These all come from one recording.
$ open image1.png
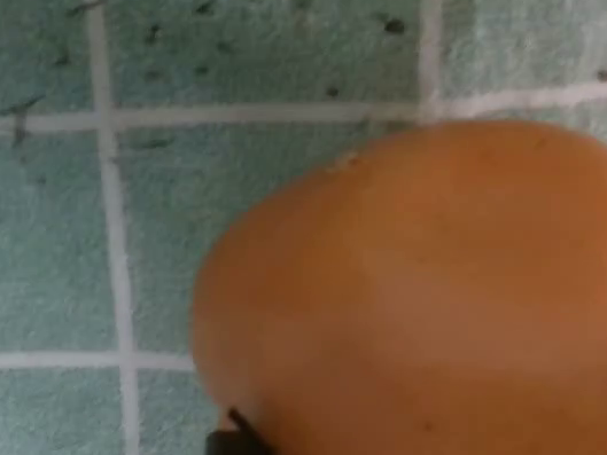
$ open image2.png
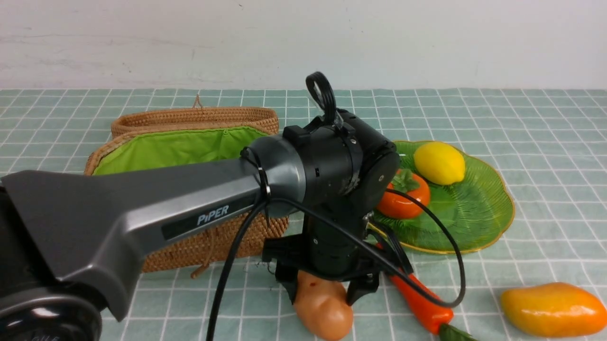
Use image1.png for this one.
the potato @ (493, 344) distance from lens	10.3 centimetres
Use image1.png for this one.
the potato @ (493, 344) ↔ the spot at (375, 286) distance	1.3 centimetres
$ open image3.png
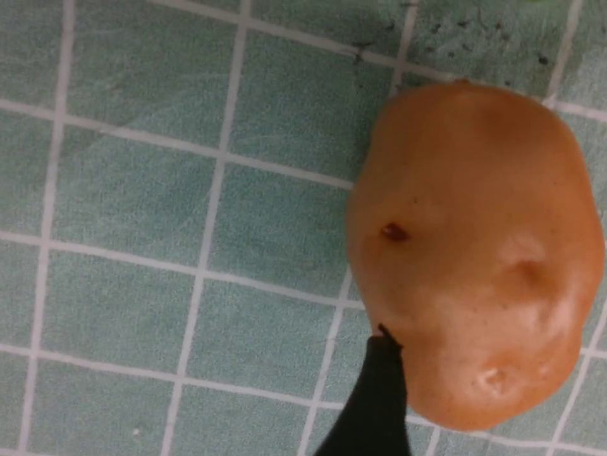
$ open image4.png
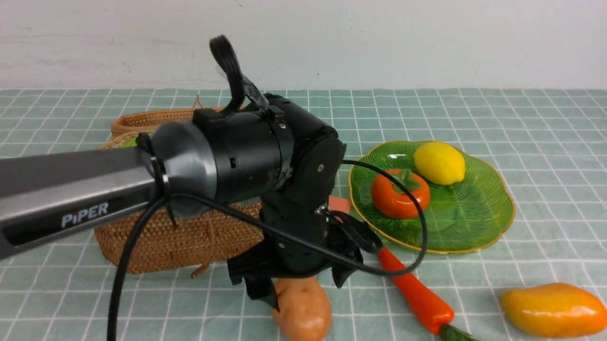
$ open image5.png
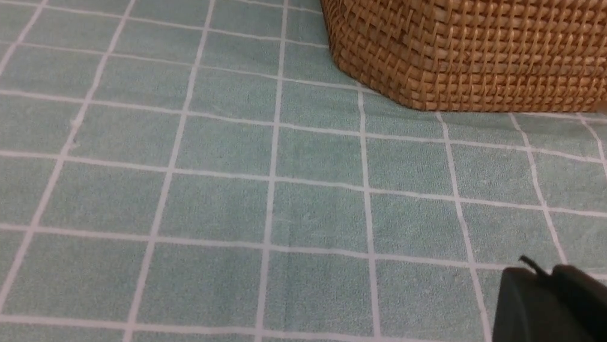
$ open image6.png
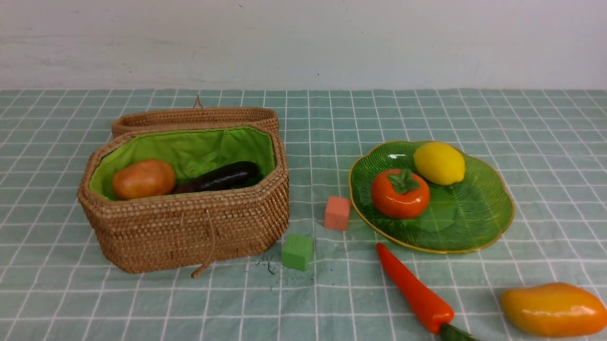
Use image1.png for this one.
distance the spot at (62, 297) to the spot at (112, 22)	4.2 centimetres
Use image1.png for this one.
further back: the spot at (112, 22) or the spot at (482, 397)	the spot at (112, 22)
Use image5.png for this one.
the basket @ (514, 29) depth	28.3 centimetres
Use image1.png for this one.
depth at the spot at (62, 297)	15.4 centimetres
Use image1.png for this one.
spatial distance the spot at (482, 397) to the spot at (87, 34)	7.6 centimetres
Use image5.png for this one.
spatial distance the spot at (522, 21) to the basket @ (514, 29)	0.6 centimetres
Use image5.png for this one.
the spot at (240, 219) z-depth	24.1 centimetres
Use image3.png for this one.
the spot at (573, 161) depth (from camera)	13.9 centimetres
